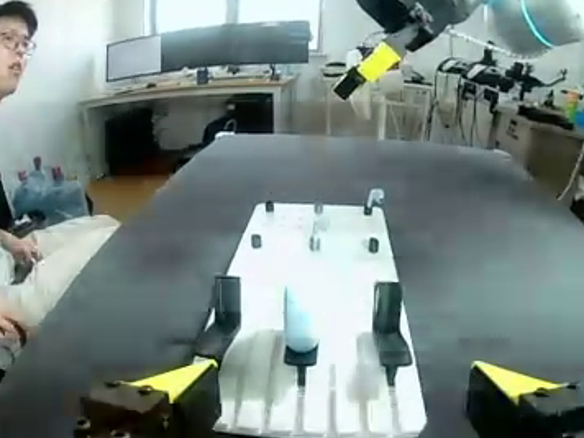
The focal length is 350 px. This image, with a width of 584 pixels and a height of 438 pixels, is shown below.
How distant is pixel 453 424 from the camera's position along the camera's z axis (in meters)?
0.174

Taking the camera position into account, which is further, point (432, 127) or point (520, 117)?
point (432, 127)

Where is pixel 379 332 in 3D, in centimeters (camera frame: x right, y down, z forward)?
(6.2, 8.1, 23.2)

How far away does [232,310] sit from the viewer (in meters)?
0.246

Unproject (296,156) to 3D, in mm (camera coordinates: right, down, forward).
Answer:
(6, -116, 637)

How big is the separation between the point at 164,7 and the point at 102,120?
1102 mm

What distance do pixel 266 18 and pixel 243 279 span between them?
2.720 meters

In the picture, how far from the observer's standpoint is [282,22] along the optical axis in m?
2.129

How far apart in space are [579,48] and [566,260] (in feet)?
9.596

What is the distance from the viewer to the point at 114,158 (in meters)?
2.600

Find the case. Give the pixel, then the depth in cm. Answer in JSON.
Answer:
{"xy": [299, 323], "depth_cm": 20.8}

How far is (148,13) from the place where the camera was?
2.441 m

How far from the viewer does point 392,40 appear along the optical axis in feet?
0.993

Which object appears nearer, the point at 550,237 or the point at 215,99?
the point at 550,237

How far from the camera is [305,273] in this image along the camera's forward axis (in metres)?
0.314

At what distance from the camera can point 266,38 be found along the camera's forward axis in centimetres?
218.9

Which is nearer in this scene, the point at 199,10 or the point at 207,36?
the point at 207,36

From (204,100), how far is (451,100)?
5.926 feet
